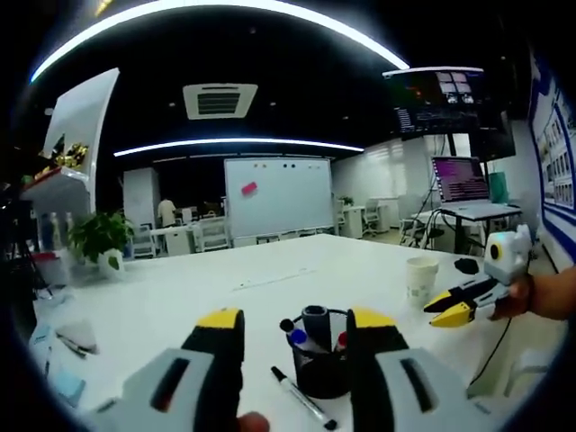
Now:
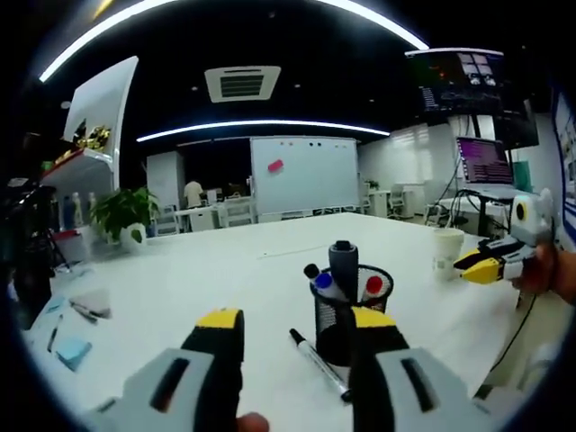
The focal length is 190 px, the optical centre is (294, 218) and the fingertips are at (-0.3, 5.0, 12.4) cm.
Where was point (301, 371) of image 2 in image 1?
[285, 404]
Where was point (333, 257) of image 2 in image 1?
[306, 319]
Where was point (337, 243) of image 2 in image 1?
[309, 307]
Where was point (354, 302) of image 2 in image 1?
[329, 352]
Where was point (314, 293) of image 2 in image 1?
[291, 345]
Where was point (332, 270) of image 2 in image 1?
[306, 328]
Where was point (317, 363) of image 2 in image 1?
[299, 398]
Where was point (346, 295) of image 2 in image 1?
[322, 347]
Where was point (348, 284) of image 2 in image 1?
[321, 338]
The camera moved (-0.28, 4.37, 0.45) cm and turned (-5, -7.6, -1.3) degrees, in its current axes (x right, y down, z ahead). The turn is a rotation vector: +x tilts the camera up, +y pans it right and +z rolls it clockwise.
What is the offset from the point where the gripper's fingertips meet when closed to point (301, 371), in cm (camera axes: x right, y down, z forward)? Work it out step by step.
In image 1: (285, 404)
Lens distortion: too large to triangulate
Depth by eye ≈ 16.3 cm
Right of the camera ≈ 0.8 cm
Down from the camera ≈ 17.3 cm
Offset = (right, down, depth) - fingertips = (0.8, 17.3, 16.3) - (-0.3, 5.0, 12.4) = (1.1, 12.3, 3.9) cm
If I closed now, would that point be between the fingertips? no
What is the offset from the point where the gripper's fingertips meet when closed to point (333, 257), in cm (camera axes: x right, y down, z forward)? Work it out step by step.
In image 1: (306, 319)
Lens distortion: too large to triangulate
Depth by eye ≈ 15.1 cm
Right of the camera = (x - centre x) * depth / focal length = (333 - 294) * 15.1 / 190 = 3.1 cm
Down from the camera = (y - centre y) * depth / focal length = (257 - 218) * 15.1 / 190 = 3.1 cm
Offset = (right, down, depth) - fingertips = (3.1, 3.1, 15.1) - (-0.3, 5.0, 12.4) = (3.4, -1.9, 2.7) cm
If I closed now, would that point be between the fingertips? no
